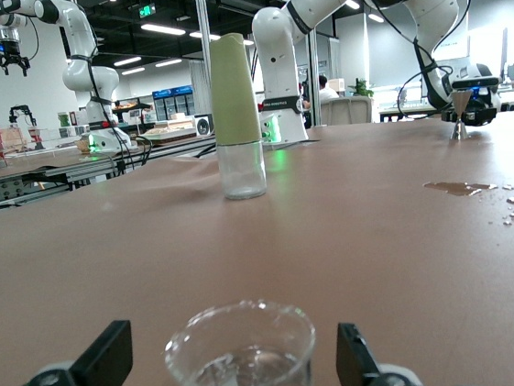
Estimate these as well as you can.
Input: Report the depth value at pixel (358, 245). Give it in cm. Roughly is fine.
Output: 33cm
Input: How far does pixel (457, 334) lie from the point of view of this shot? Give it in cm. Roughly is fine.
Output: 19cm
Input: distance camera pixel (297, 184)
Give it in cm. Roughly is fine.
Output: 59cm
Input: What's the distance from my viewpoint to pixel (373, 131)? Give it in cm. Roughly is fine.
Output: 125cm
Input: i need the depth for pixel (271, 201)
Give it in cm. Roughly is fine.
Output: 50cm
